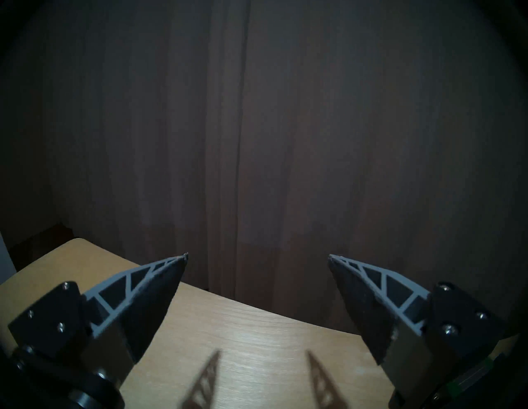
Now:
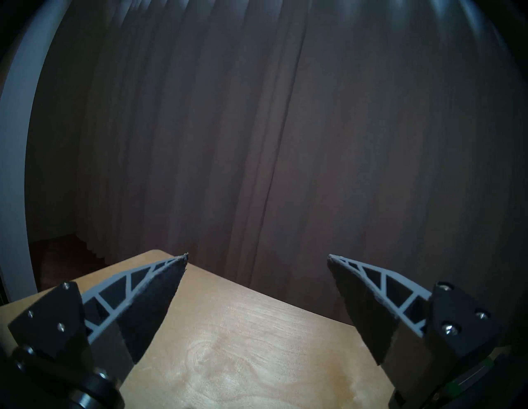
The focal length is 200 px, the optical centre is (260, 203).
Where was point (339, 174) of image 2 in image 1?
[332, 101]
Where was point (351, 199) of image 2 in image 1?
[351, 134]
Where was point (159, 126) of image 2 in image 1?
[111, 81]
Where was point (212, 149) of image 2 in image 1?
[169, 93]
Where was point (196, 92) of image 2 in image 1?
[143, 31]
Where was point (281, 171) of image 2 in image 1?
[256, 108]
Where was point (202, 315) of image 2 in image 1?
hidden
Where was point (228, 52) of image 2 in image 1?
out of view
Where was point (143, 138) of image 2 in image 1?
[97, 100]
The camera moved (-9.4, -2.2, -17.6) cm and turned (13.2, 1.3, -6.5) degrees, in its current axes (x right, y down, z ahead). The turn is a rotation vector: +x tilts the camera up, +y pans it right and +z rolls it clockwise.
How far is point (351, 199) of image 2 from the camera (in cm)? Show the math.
Match in image 1: (351, 134)
Lens distortion: small
Without the rotation = (351, 134) rotated by (-13.2, -1.3, 6.5) degrees = (346, 193)
Disparity in y = 193 - 199 = -6 px, too small to triangulate
Estimated depth ≈ 80.5 cm
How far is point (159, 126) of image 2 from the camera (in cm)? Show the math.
Match in image 1: (111, 81)
Lens distortion: too large to triangulate
Estimated depth ≈ 108.8 cm
